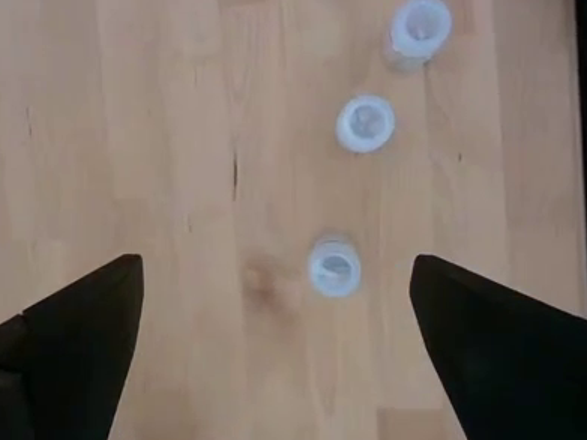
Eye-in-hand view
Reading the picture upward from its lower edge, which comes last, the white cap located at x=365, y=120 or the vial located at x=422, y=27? The vial
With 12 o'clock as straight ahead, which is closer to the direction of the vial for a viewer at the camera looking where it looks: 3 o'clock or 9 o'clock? 3 o'clock
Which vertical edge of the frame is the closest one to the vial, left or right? Right
